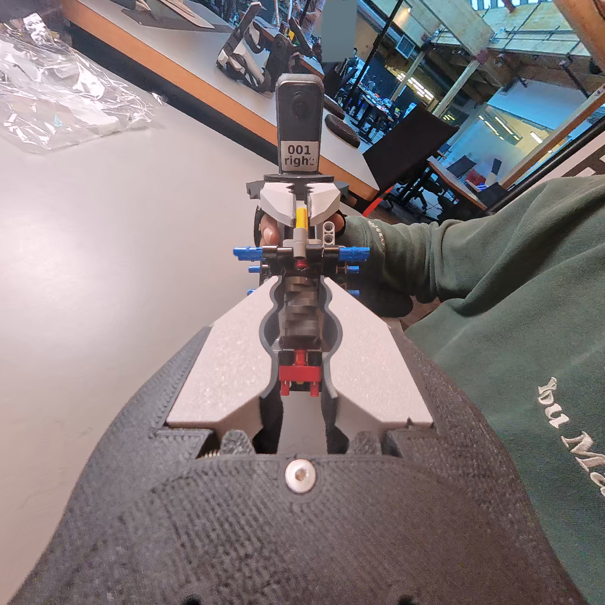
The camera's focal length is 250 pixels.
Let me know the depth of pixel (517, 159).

Maybe 4.523m.

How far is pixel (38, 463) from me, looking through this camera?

Approximately 0.136m.

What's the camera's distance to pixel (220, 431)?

It's 0.063m away.

